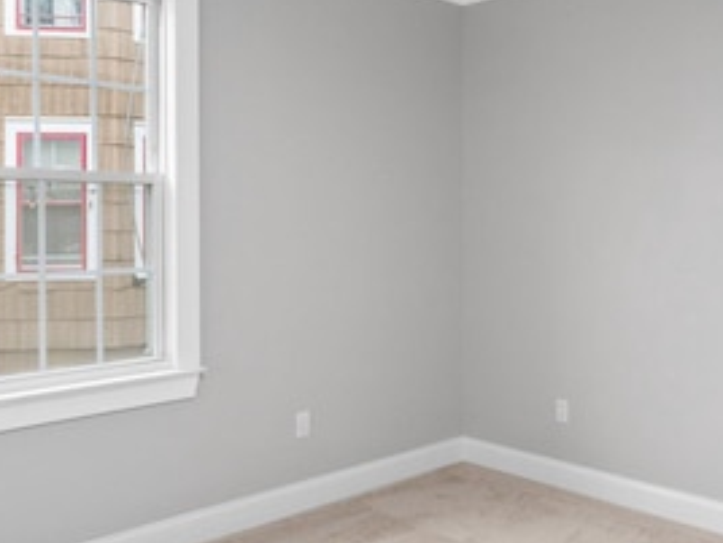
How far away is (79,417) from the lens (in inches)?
131

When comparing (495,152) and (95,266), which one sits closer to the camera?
(95,266)

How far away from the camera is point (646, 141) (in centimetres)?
375

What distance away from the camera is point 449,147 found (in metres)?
4.62

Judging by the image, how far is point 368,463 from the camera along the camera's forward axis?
430 centimetres

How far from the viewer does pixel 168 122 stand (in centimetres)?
354

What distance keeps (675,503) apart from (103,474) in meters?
2.41

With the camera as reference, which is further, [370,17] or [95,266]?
[370,17]

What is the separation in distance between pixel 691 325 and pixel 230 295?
2043 mm

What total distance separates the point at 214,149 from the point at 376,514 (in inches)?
70.6

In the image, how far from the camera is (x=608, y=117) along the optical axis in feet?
12.8

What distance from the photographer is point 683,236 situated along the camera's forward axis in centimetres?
362

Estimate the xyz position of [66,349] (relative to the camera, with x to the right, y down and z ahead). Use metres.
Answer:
(-1.15, 0.30, 3.58)

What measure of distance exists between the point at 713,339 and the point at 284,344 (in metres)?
1.93

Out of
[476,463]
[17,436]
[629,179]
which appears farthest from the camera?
[476,463]

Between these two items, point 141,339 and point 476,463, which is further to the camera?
point 476,463

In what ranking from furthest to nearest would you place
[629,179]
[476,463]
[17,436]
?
[476,463] > [629,179] > [17,436]

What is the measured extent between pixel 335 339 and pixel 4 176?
5.39 feet

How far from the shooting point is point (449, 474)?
452 cm

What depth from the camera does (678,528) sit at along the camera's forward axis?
361 centimetres

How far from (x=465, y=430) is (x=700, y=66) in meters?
2.38

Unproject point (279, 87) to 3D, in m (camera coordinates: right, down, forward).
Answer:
(-0.36, -0.84, 3.86)

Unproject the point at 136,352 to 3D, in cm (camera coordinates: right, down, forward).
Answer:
(-91, 32, 369)
